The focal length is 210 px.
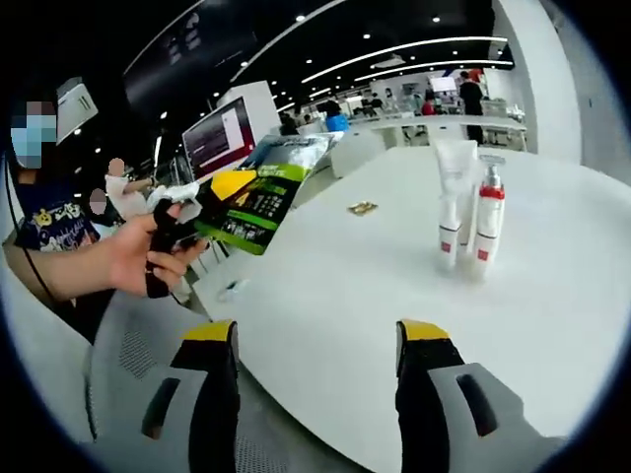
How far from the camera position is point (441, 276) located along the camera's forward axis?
27.3 centimetres

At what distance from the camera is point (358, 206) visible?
1.826ft

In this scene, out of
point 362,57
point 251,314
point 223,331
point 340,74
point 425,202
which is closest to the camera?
point 223,331

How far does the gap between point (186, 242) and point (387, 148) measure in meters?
3.17

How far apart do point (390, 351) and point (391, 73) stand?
6.52 metres

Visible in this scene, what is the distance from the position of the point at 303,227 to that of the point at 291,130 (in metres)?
3.73

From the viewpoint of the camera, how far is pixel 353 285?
0.32m

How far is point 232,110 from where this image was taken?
58.6 centimetres

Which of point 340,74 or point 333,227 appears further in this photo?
point 340,74

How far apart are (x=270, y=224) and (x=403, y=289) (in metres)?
0.22

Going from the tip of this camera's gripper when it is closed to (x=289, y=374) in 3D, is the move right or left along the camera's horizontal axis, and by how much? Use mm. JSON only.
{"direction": "left", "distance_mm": 46}

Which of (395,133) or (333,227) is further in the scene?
(395,133)

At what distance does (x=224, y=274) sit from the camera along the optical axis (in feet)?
1.52

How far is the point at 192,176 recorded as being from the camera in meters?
0.74

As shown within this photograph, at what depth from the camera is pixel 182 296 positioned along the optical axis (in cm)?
143.7

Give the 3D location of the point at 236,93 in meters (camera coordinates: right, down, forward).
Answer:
(-1.834, -3.165, 3.672)

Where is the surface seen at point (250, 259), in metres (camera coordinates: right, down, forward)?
(-0.161, 0.064, 0.485)

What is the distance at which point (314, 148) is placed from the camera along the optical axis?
0.649 ft

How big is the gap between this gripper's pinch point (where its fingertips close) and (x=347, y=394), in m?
0.13

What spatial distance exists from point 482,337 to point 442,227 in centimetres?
15.7

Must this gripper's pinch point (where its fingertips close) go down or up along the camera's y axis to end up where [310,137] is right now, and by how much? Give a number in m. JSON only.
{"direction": "up", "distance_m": 0.160}

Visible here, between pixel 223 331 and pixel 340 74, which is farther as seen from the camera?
pixel 340 74

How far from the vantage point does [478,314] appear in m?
0.19

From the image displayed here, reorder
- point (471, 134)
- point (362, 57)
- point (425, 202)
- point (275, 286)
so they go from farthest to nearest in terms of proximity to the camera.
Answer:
point (362, 57) → point (471, 134) → point (425, 202) → point (275, 286)

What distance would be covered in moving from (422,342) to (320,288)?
270 mm

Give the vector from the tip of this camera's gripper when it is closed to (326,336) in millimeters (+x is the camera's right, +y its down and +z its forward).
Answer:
(1, 83, 128)

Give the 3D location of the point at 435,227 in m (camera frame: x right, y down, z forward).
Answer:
(0.239, -0.012, 0.376)
